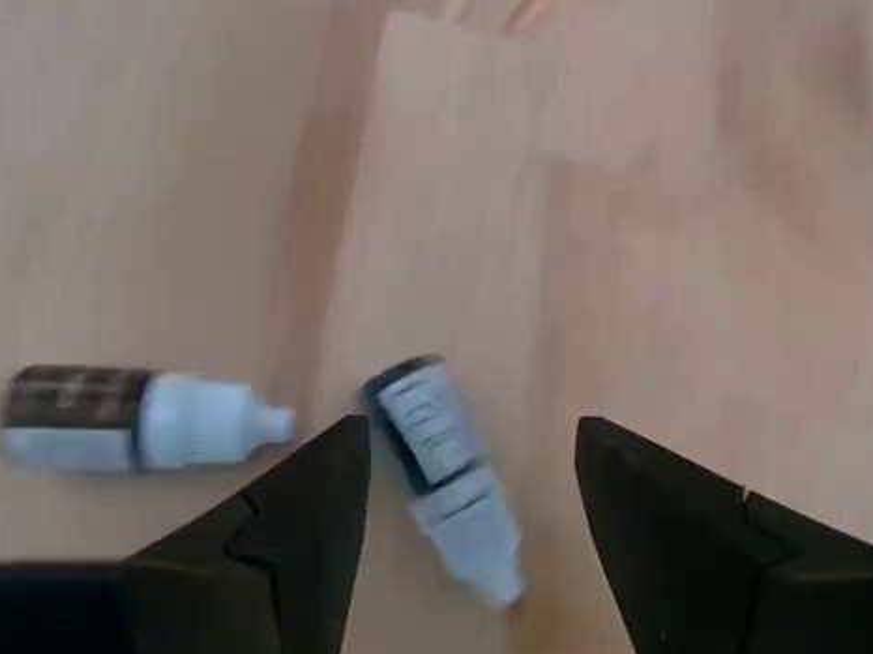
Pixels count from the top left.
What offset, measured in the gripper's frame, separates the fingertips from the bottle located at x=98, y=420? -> 0.068 meters to the left, 0.005 meters up and 0.001 meters forward from the fingertips.
